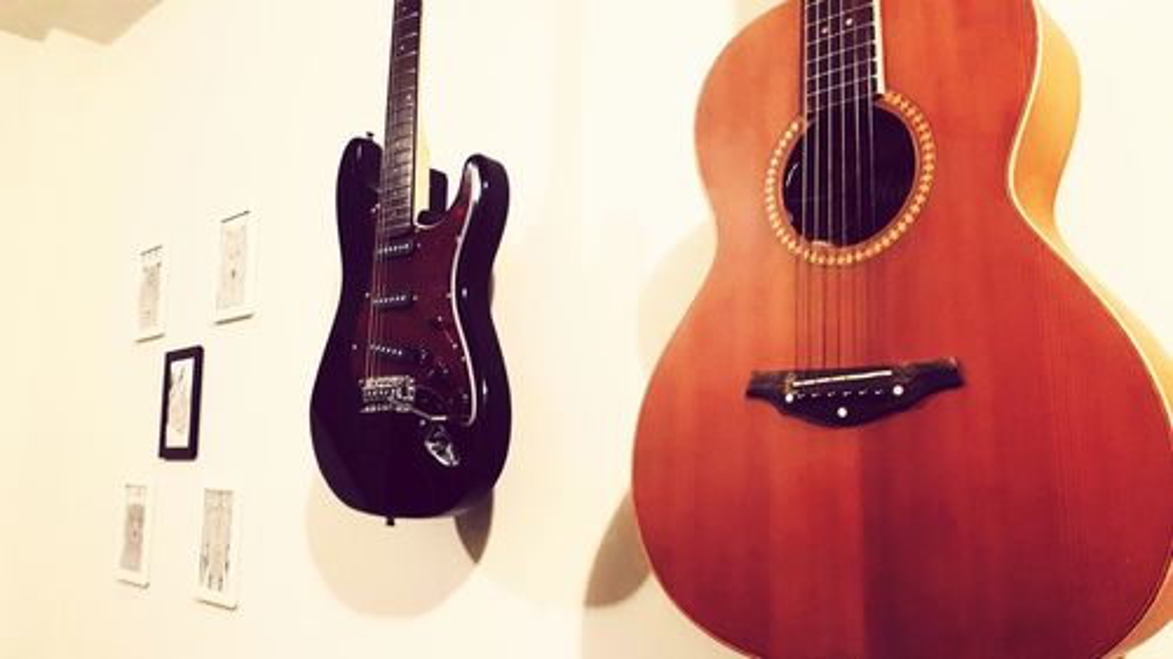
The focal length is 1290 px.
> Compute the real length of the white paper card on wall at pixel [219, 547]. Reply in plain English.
I'd put the white paper card on wall at pixel [219, 547] at 0.15 meters.
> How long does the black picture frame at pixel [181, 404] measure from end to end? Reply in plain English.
Around 0.15 meters, longest side.
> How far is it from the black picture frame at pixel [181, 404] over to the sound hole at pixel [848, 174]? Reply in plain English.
The distance is about 1.18 meters.
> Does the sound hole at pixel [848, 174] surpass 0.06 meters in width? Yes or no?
yes
